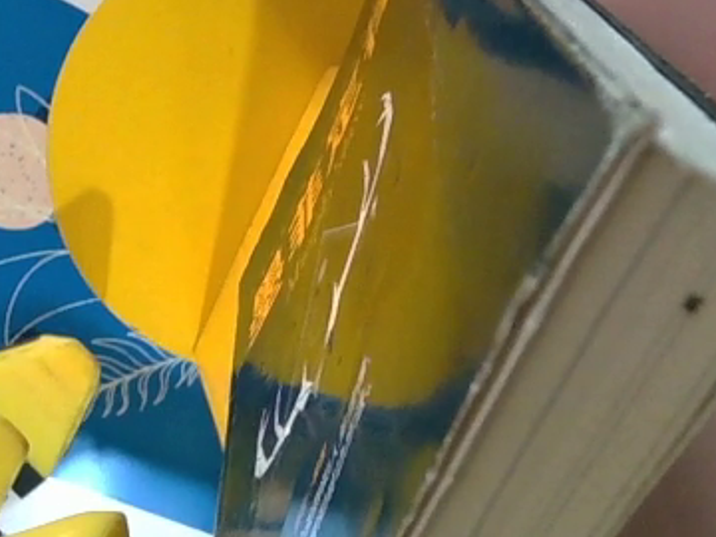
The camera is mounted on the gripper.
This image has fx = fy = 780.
Which sits in front relative to the camera, point (168,62) or point (364,414)? Answer in JSON. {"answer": "point (364,414)"}
is the camera less than 10 centimetres away from point (536,136)
Answer in JSON. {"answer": true}
depth of point (530,106)
Give it in cm. Answer in JSON. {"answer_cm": 6.7}
